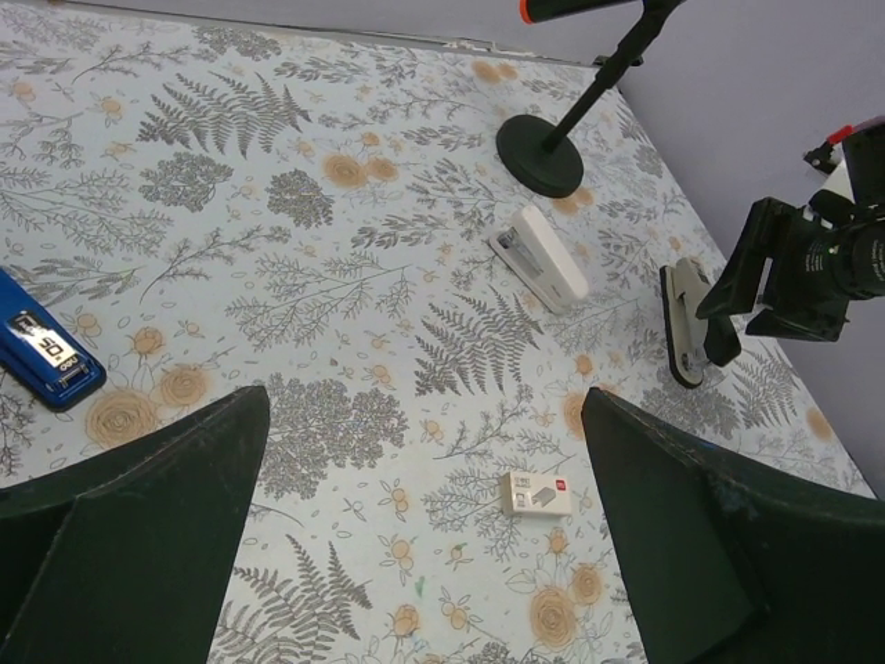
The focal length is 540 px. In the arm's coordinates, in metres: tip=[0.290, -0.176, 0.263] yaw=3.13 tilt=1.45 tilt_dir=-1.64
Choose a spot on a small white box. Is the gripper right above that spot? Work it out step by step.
Small white box: at (527, 491)
Where the gripper would land: (260, 553)
Error right in the image ≈ 0.187 m
Error up in the image ≈ 0.058 m
Image right, in the arm's axes = (cos(yaw), sin(yaw)) = (cos(3.13), sin(3.13)) = (-1.000, 0.012)
Image up, in the arm's axes = (-sin(yaw), cos(yaw)) = (-0.012, -1.000)
Move = error right * image right + error up * image up = 0.187 * (-1.000, 0.012) + 0.058 * (-0.012, -1.000) = (-0.188, -0.056) m
New position = tip + move = (0.290, -0.176) + (-0.188, -0.056) = (0.102, -0.232) m
Length of the move = sqrt((-0.188)^2 + (-0.056)^2) = 0.196 m
Lined up (within 0.02 m)? 0.196 >= 0.02, so no
